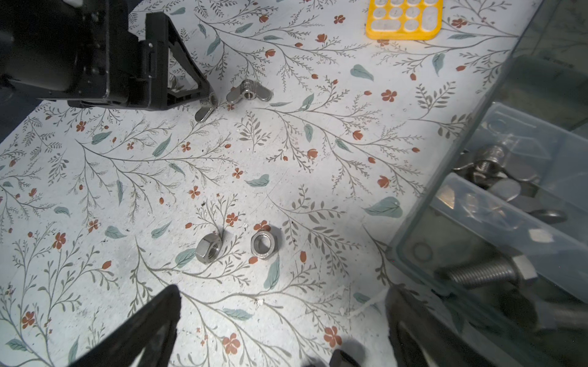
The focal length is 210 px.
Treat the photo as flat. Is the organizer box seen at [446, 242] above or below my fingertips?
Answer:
Above
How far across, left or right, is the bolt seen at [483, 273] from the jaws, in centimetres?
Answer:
Right 14.9 centimetres
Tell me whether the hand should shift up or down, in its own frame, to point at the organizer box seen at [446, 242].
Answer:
Down
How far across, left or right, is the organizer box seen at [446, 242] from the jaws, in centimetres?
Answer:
Right 14.2 centimetres
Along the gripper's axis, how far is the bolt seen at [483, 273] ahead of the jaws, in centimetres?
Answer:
4.3 centimetres
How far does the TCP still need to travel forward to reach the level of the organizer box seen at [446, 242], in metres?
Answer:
0.073 metres
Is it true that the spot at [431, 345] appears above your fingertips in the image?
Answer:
No
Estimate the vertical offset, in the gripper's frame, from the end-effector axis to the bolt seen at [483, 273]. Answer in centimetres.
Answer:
Down 4.0 centimetres
